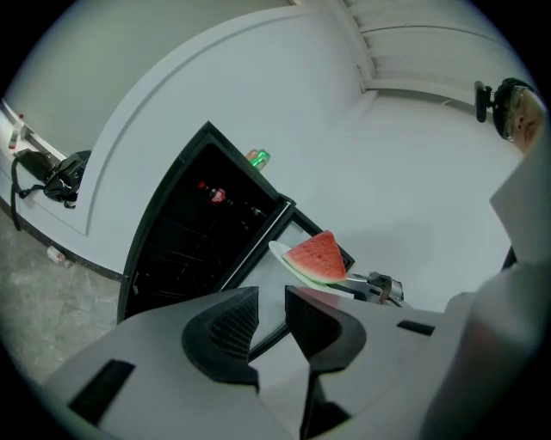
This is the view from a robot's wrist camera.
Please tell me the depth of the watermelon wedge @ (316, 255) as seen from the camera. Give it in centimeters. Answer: about 16.6 cm
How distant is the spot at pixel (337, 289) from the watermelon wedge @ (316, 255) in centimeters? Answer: about 6.9 cm
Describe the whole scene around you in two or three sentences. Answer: My black gripper jaws are at the bottom of a wide, round-edged view, with a piece of red watermelon on a plate just past them. Next to it is an open black container with a dark interior, against white surfaces. A black bag-like item lies off to the left, and part of a person's head shows at the right edge.
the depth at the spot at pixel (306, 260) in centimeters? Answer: about 16.6 cm
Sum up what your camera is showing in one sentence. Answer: A wedge of watermelon sits on a plate beyond my black gripper jaws, beside an open black container on a white surface.
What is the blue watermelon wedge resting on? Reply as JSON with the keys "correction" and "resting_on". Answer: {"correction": "The watermelon wedge is red, not blue.", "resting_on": "a plate"}
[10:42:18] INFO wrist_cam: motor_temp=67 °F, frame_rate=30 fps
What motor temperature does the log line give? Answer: 67 °F
